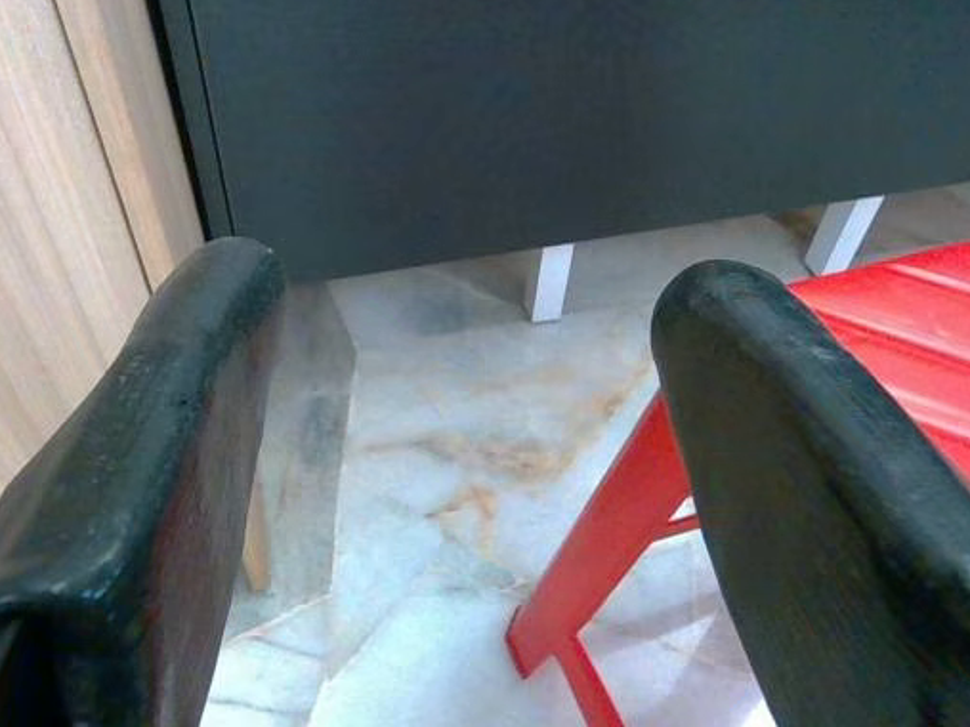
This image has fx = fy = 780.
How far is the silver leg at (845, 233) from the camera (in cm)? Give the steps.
True size ≈ 5.6 cm
Endpoints: (821, 221), (862, 242)
Apparent size = √((862 - 821)² + (242 - 221)²) = 46 px
Distance = focal length · true size / apparent size = 780 · 5.6 / 46 = 95.0 cm
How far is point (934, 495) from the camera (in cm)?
6.1
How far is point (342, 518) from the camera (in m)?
0.793
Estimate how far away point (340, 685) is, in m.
0.675
